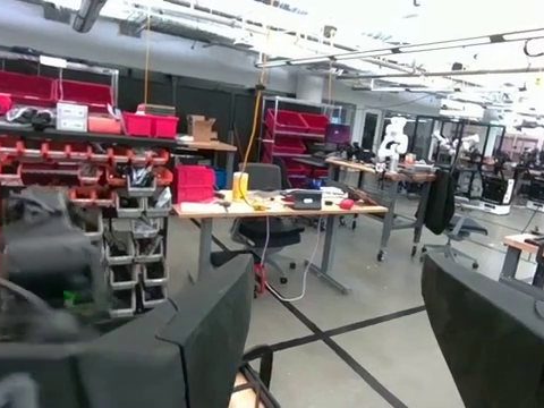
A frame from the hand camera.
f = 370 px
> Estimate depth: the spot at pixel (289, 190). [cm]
301.9 cm, roughly.
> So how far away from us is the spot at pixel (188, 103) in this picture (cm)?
Maybe 538.7 cm.
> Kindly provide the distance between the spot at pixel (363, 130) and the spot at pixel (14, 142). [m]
approx 4.965 m
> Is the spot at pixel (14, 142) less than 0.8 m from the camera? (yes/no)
No
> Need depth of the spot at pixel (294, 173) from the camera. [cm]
I'd say 544.1 cm.
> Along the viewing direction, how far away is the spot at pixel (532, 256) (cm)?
I'd say 262.7 cm.
